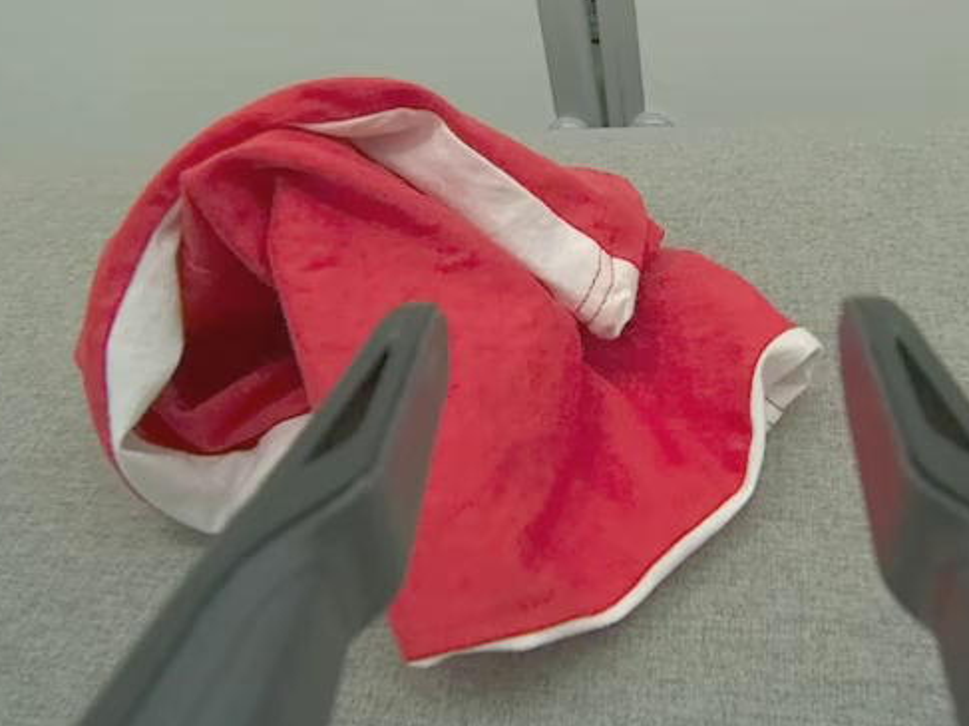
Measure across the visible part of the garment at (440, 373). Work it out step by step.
Actual size ≈ 16.4 cm
Edge pixels: (143, 194), (708, 535)
Size in pixels = √((708 − 143)² + (535 − 194)²) = 660 px
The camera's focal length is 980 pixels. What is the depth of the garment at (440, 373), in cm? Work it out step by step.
Depth = focal length × actual size ÷ size in pixels = 980 × 16.4 ÷ 660 = 24.4 cm
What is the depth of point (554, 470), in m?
0.24
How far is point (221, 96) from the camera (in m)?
0.85
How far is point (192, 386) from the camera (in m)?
0.27
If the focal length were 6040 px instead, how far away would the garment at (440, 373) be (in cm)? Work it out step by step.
Depth = focal length × actual size ÷ size in pixels = 6040 × 16.4 ÷ 660 = 150.1 cm
